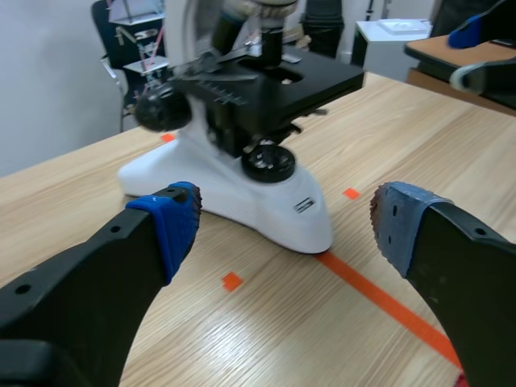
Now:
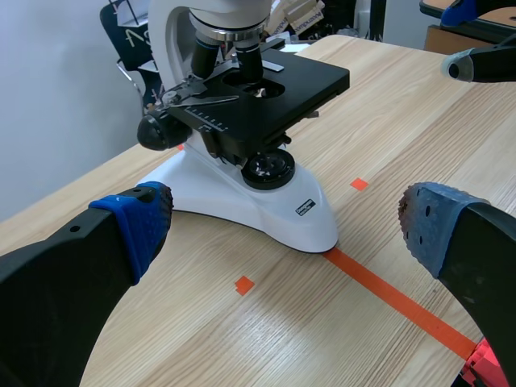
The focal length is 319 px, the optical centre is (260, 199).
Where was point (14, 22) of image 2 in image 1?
out of view
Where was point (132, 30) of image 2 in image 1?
[124, 28]
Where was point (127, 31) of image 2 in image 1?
[118, 28]
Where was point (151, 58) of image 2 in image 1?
[139, 59]
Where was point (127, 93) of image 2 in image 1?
[108, 92]
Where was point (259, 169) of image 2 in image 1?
[260, 162]
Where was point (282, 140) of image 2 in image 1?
[292, 130]
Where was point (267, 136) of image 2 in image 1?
[283, 118]
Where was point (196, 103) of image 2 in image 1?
[209, 79]
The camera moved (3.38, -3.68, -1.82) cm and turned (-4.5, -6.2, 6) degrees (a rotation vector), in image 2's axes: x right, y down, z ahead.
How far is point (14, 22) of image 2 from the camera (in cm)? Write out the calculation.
In image 1: out of view, so can't triangulate
Estimated depth ≈ 105.0 cm
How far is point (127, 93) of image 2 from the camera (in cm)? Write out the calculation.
In image 1: (108, 92)
Lens distortion: small
Corrected for the turn = (108, 92) rotated by (4.5, 6.2, -6) degrees = (134, 84)
Disparity in y = 84 − 93 = -9 px, too small to triangulate
Estimated depth ≈ 145.5 cm
